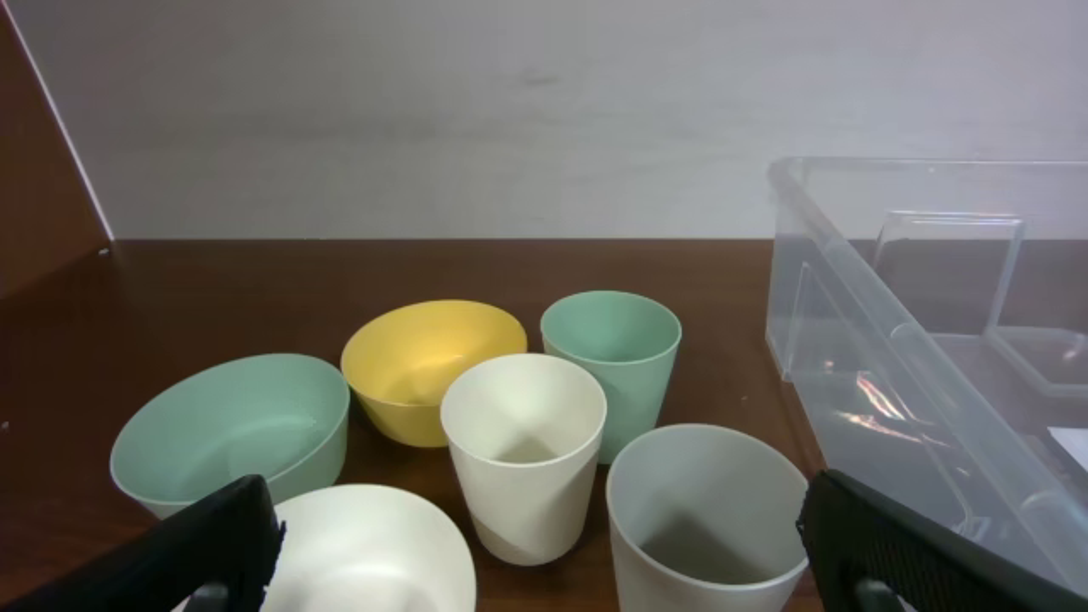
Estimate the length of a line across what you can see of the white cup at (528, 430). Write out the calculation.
Real span: about 9.9 cm
Endpoints: (507, 356), (564, 551)
Span in the image = sqrt((564 - 507)^2 + (551 - 356)^2) = 203 px
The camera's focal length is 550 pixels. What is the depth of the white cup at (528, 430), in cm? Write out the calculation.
Distance = focal length * real span / span in the image = 550 * 9.9 / 203 = 26.8 cm
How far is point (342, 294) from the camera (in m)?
0.524
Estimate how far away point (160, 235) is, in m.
0.658
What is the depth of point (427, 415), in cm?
31.4
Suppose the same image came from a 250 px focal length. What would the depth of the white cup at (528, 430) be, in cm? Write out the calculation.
Distance = focal length * real span / span in the image = 250 * 9.9 / 203 = 12.2 cm
